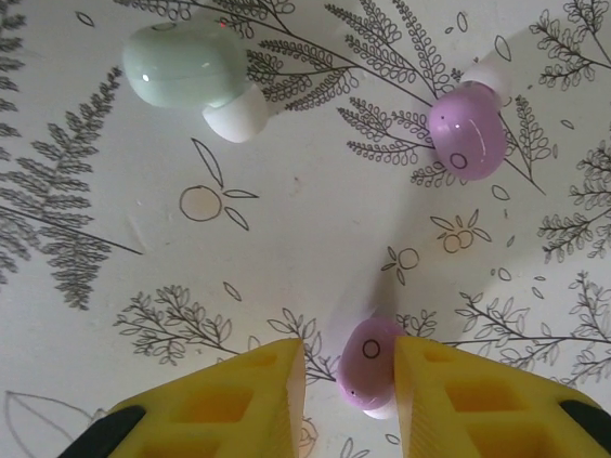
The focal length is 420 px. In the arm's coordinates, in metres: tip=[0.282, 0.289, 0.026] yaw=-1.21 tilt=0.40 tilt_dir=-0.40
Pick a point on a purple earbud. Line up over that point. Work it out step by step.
Purple earbud: pixel (367, 363)
Going straight down, the gripper lands at: (343, 346)
Gap right in the image ≈ 0.005 m
Gap up in the image ≈ -0.004 m
Image right, in the arm's axes = (cos(yaw), sin(yaw)) = (cos(-1.21), sin(-1.21)) = (0.353, -0.936)
Image up, in the arm's axes = (-sin(yaw), cos(yaw)) = (0.936, 0.353)
Move = gap right · image right + gap up · image up = 0.005 · (0.353, -0.936) + (-0.004) · (0.936, 0.353) = (-0.002, -0.006) m
Target = tip + move = (0.282, 0.289) + (-0.002, -0.006) = (0.280, 0.283) m
Distance to move = √((-0.002)² + (-0.006)²) = 0.006 m
Lined up already (within 0.02 m)? 0.006 < 0.02, so yes
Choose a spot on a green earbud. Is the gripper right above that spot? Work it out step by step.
Green earbud: pixel (179, 66)
Going straight down, the gripper lands at: (343, 346)
Gap right in the image ≈ -0.031 m
Gap up in the image ≈ 0.061 m
Image right, in the arm's axes = (cos(yaw), sin(yaw)) = (cos(-1.21), sin(-1.21)) = (0.353, -0.936)
Image up, in the arm's axes = (-sin(yaw), cos(yaw)) = (0.936, 0.353)
Move = gap right · image right + gap up · image up = -0.031 · (0.353, -0.936) + 0.061 · (0.936, 0.353) = (0.046, 0.051) m
Target = tip + move = (0.282, 0.289) + (0.046, 0.051) = (0.328, 0.340) m
Distance to move = √(0.046² + 0.051²) = 0.069 m
Lined up (within 0.02 m)? 0.069 ≥ 0.02, so no
